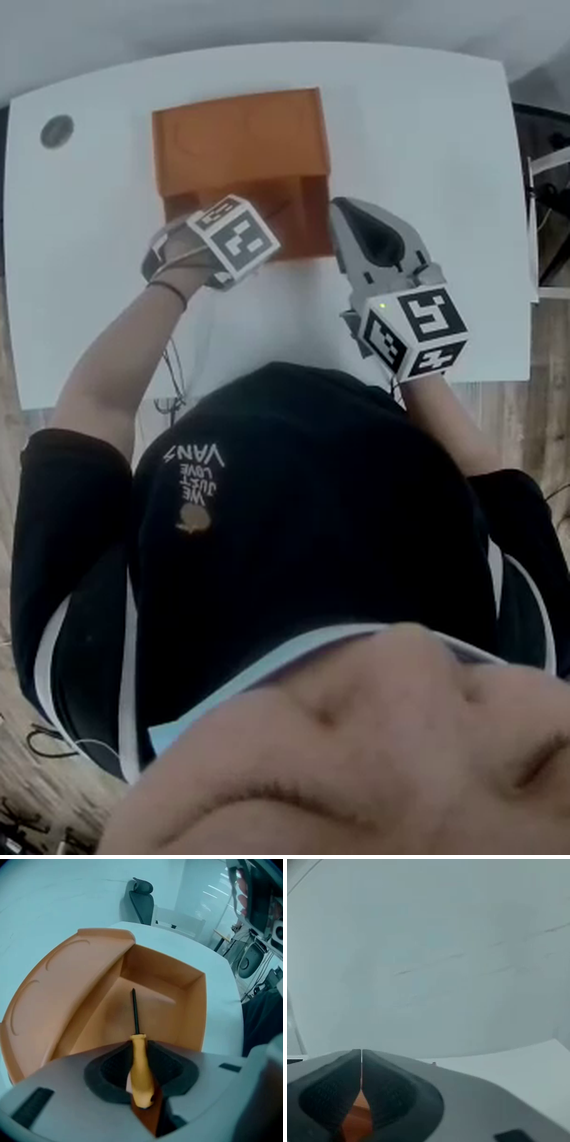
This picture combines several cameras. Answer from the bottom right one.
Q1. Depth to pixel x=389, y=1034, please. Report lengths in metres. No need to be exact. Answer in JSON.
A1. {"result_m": 0.75}

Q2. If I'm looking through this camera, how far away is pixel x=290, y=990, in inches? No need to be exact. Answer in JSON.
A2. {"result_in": 31}

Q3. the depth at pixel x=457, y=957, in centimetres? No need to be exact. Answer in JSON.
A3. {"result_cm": 64}

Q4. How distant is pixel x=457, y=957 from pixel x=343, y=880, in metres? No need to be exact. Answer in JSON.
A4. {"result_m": 0.82}

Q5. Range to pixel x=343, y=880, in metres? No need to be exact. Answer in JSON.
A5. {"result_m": 0.58}

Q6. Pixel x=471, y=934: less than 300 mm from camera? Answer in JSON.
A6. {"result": false}

